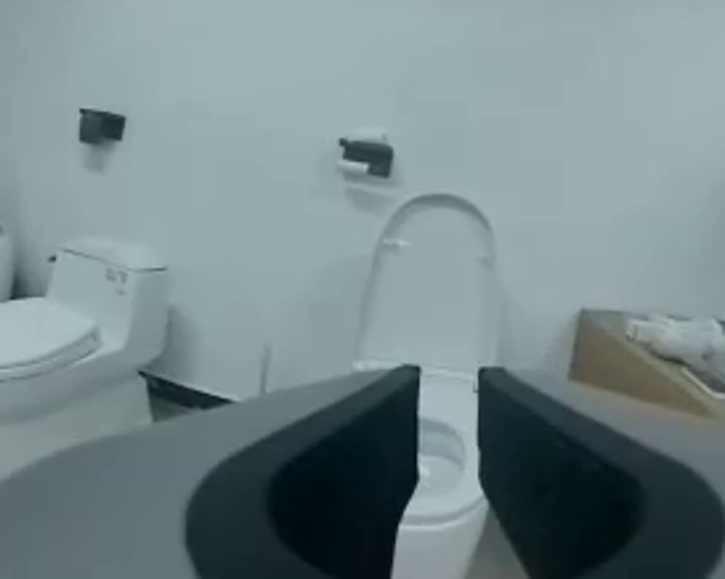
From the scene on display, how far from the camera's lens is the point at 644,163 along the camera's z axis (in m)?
1.11

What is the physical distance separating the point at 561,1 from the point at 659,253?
0.99 m

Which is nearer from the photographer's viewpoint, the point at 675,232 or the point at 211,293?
the point at 675,232

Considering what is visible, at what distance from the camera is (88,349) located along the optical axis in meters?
1.10

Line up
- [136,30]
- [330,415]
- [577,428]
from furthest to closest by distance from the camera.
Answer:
[136,30] > [330,415] > [577,428]

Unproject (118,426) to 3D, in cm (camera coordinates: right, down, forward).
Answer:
(-80.6, 47.8, 130.4)

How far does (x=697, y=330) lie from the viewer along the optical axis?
33.50 inches

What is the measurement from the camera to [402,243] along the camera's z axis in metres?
1.14

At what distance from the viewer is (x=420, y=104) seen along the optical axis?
4.050 ft

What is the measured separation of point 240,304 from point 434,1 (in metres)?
1.31

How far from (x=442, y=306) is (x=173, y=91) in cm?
129.2

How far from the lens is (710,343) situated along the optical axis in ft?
2.68

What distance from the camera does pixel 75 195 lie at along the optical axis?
1.59 metres

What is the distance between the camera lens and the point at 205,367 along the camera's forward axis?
1592 millimetres

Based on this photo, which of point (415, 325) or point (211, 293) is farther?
point (211, 293)

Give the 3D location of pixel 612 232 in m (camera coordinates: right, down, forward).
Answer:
(0.841, -0.161, 1.190)

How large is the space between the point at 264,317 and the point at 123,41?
4.283ft

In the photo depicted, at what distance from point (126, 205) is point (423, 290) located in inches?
48.88

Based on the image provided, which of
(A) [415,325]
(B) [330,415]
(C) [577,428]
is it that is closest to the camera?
(C) [577,428]

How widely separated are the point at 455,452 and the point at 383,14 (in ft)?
4.55

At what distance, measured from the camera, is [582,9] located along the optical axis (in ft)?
3.40

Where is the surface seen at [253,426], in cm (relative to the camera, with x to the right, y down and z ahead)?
(-2.5, 3.2, 9.5)

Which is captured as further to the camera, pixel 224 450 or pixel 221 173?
pixel 221 173
